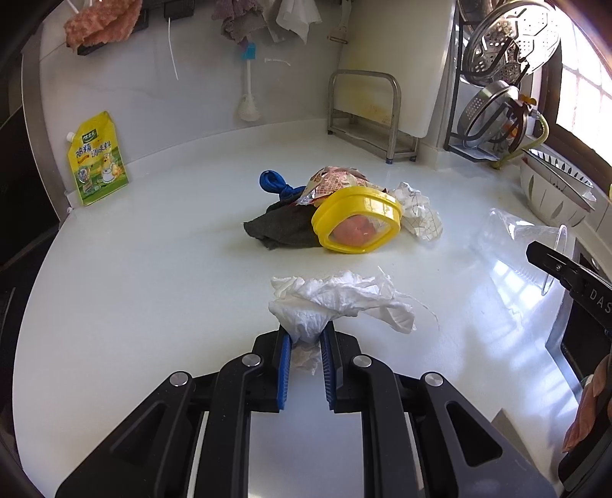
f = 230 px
> teleop here, will the yellow-rimmed lid fit between the pads at 20 centimetres open?
Yep.
> What is the depth value of the yellow-rimmed lid?
18.4 centimetres.
> Straight-line distance, the dark cloth at [285, 225] to the yellow-rimmed lid at [355, 220]?
6.3 centimetres.
